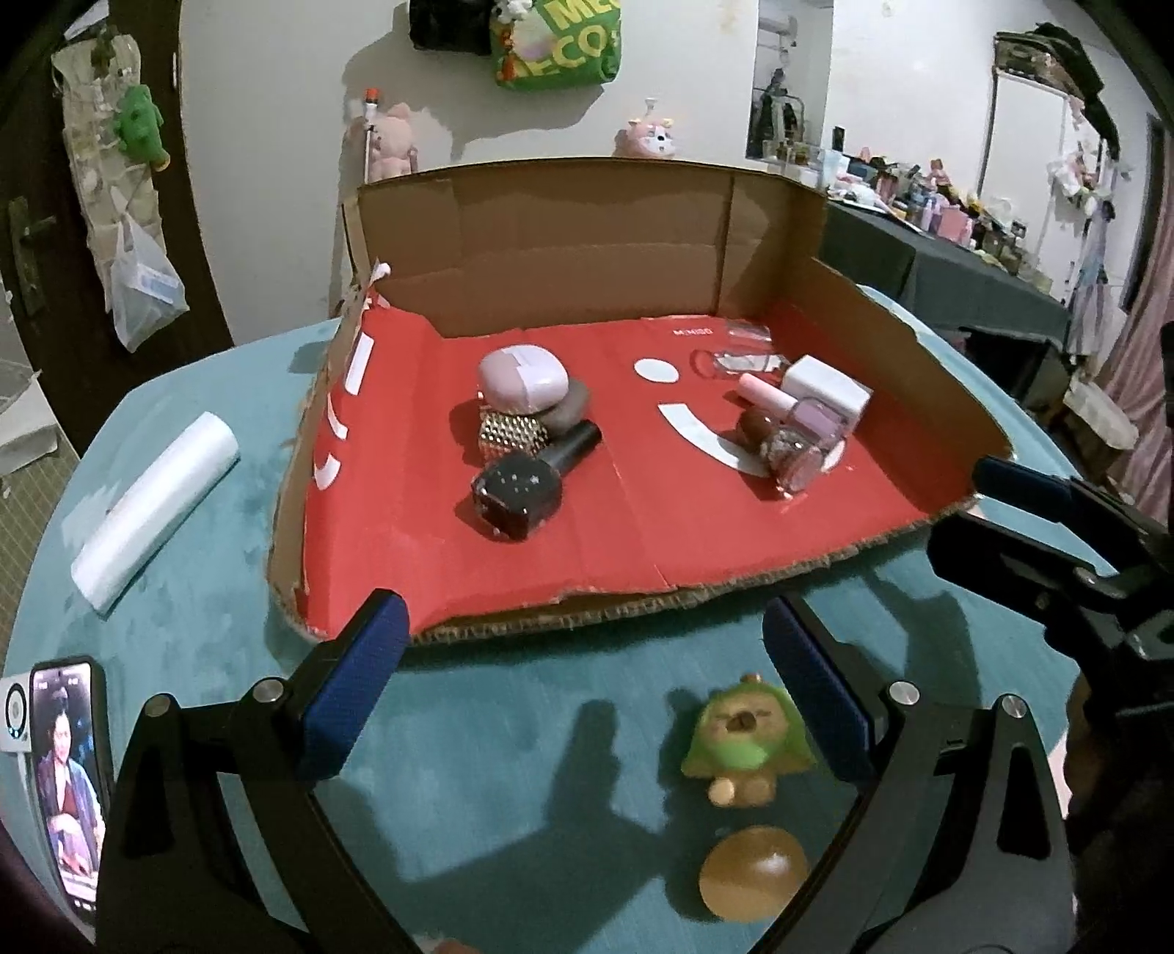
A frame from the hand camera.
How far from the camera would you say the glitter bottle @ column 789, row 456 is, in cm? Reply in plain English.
The glitter bottle @ column 789, row 456 lies at roughly 21.8 cm from the camera.
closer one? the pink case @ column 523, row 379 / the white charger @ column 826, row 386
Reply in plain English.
Comparing how far the pink case @ column 523, row 379 and the white charger @ column 826, row 386 are from the camera, the nearer is the pink case.
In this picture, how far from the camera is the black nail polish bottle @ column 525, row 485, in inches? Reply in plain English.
The distance between the lens and the black nail polish bottle @ column 525, row 485 is 8.1 in.
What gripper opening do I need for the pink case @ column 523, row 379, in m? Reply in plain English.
A gripper closing on the pink case @ column 523, row 379 needs an opening of about 0.047 m.
